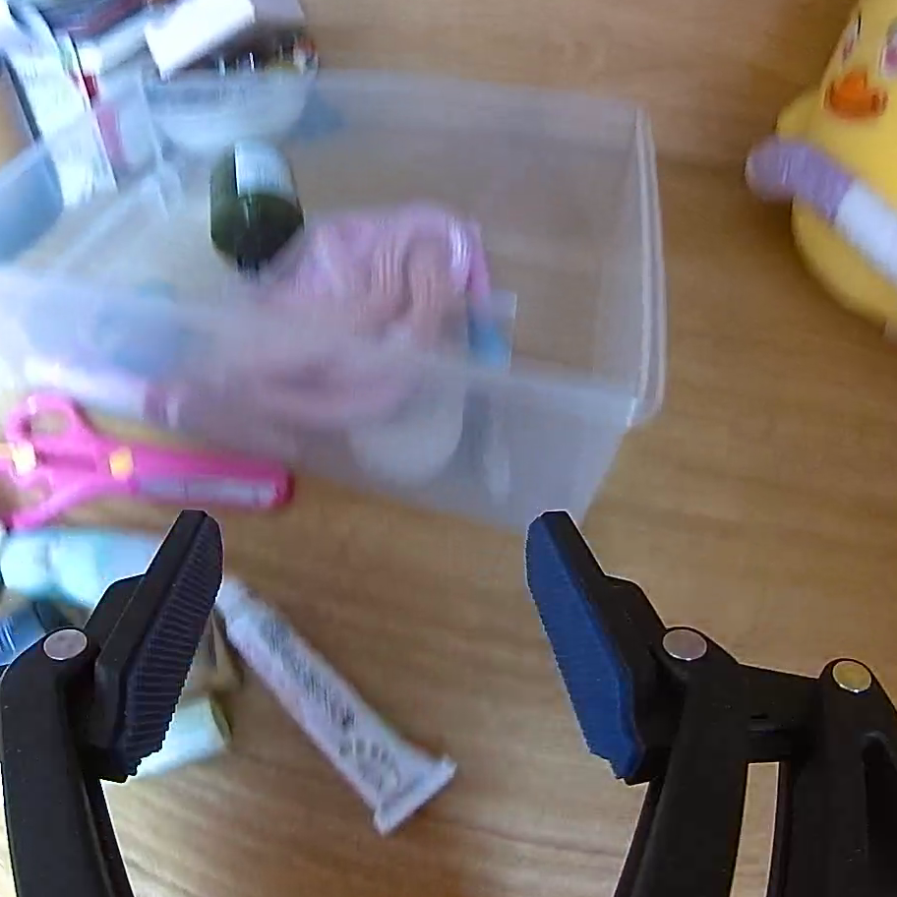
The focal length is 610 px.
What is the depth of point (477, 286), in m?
0.232
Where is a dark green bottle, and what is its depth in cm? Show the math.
Location: (259, 216)
Edge pixels: (210, 206), (299, 206)
Size in the image = 299 - 210 = 89 px
Real size ≈ 3.9 cm
Depth = focal length · real size / size in the image = 610 · 3.9 / 89 = 26.7 cm
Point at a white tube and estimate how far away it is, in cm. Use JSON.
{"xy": [389, 771], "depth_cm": 12.7}
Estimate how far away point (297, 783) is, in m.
0.134
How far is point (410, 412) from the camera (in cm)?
15.3
